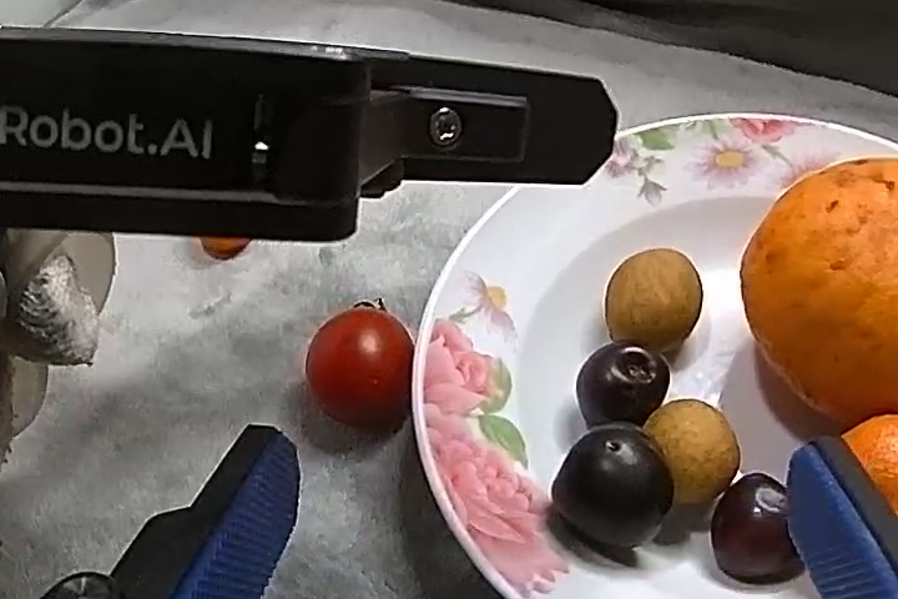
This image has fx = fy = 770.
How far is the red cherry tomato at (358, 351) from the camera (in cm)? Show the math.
True size ≈ 3.5 cm
Endpoints: (351, 429), (364, 302)
Size in pixels = sqrt((364 - 351)^2 + (429 - 302)^2) = 128 px
Depth = focal length * true size / size in pixels = 770 * 3.5 / 128 = 21.1 cm
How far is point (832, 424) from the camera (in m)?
0.191
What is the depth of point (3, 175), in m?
0.062
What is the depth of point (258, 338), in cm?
23.5
